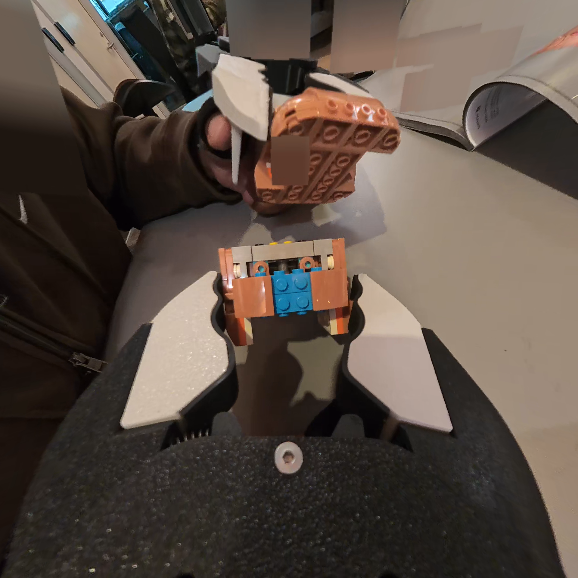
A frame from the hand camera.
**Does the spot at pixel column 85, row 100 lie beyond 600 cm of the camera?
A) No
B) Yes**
A)

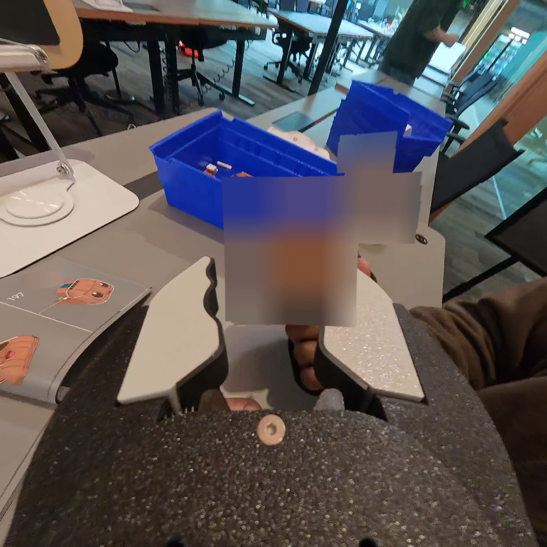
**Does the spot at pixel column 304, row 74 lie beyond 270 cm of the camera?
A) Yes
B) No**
A)

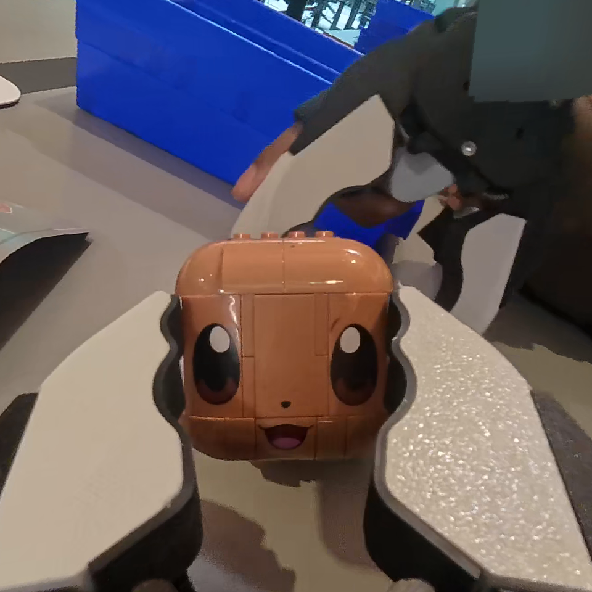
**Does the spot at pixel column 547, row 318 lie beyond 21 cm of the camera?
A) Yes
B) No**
A)

